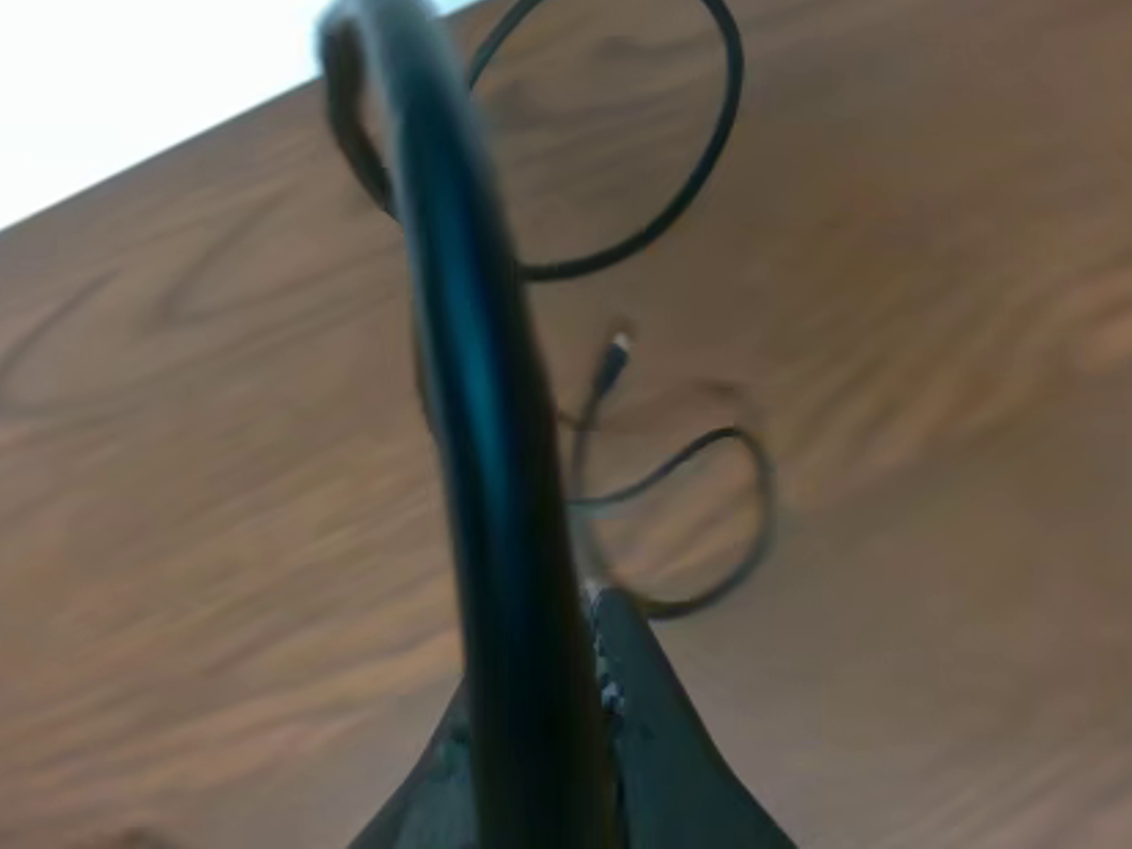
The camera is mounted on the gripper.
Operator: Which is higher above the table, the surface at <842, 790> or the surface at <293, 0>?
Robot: surface at <293, 0>
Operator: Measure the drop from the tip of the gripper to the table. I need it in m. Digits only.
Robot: 0.335
